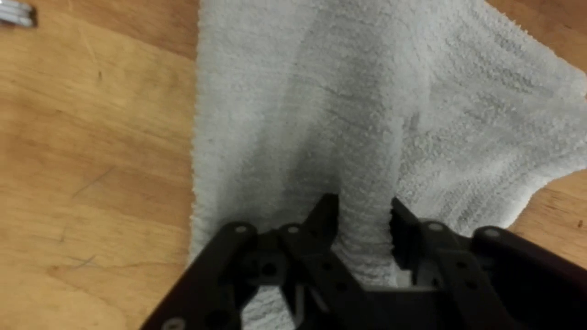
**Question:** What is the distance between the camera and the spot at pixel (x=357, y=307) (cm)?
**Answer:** About 7.8 cm.

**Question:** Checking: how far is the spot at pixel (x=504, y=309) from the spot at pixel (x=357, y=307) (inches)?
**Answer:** About 1.3 in.

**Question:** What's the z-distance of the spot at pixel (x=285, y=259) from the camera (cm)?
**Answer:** About 10.9 cm.

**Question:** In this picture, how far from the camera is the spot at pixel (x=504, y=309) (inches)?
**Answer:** About 3.0 in.

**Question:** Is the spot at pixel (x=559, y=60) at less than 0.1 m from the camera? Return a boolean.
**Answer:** False

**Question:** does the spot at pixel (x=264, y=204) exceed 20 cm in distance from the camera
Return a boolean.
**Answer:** False

